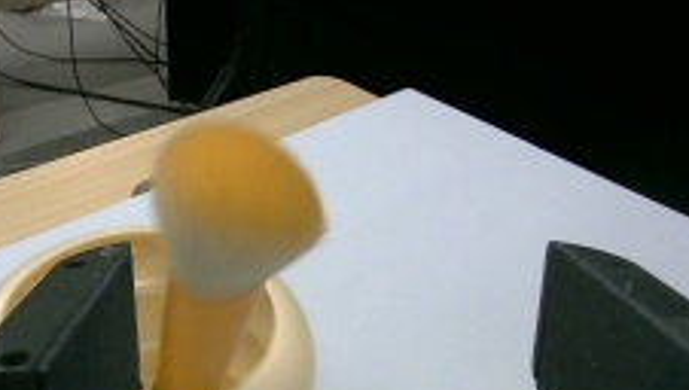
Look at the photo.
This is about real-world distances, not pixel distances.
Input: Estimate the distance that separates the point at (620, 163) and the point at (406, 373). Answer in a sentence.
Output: Measured in 3D, the distance from the point at (620, 163) to the point at (406, 373) is 75.5 cm.
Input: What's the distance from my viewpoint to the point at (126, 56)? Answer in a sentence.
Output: The distance from the camera to the point at (126, 56) is 217.3 cm.
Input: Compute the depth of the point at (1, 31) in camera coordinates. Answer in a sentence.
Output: From the lens, the point at (1, 31) is about 220.4 cm away.
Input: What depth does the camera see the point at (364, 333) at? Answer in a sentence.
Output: The range from the camera to the point at (364, 333) is 33.5 cm.
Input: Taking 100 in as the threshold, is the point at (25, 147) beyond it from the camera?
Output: no
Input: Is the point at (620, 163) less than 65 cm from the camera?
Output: no
